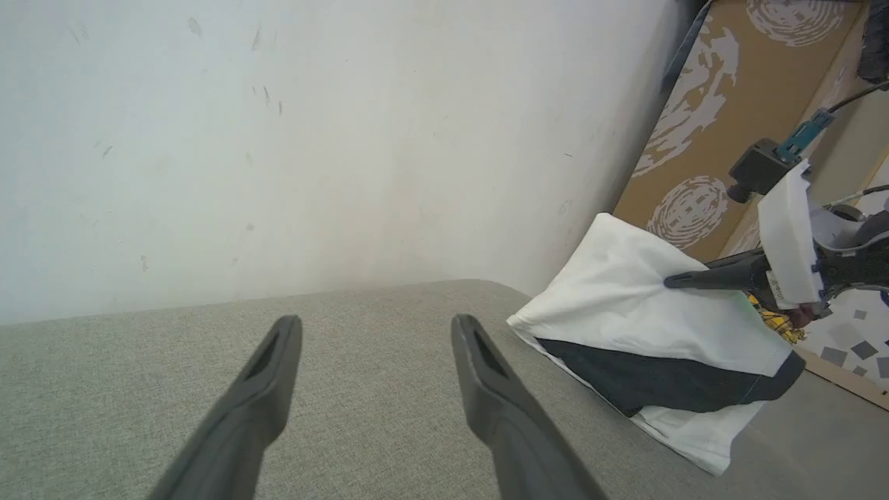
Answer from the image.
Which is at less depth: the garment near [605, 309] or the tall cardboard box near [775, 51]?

I'd say the garment.

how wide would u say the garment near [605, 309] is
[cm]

That'd be about 13.1 cm.

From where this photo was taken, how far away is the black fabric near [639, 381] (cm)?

The camera is 35.7 cm from the black fabric near [639, 381].

